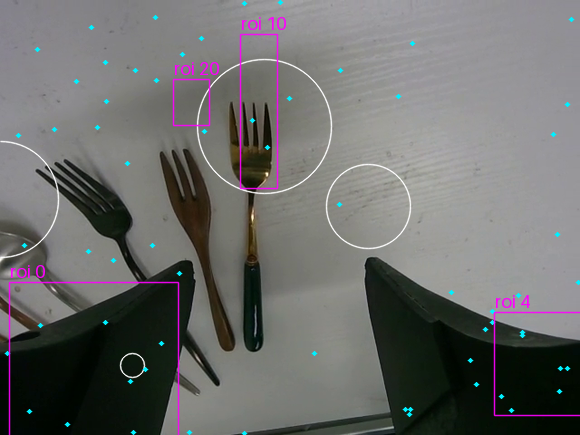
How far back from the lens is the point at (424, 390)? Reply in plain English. The distance from the camera to the point at (424, 390) is 8 centimetres.
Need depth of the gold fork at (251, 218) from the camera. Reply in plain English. The gold fork at (251, 218) appears at a camera distance of 23 centimetres.
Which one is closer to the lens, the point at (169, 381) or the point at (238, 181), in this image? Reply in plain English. Comparing the point at (169, 381) and the point at (238, 181), the smaller distance from the camera belongs to the point at (169, 381).
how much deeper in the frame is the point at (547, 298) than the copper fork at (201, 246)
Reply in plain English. Along the depth axis, the point at (547, 298) lies beyond the copper fork at (201, 246) by 4 centimetres.
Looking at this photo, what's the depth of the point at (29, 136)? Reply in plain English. The distance between the camera and the point at (29, 136) comes out to 20 centimetres.
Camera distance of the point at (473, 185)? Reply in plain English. Measured from the camera, the point at (473, 185) is 22 centimetres away.
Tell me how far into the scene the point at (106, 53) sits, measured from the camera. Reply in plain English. The z-distance from the camera to the point at (106, 53) is 18 centimetres.
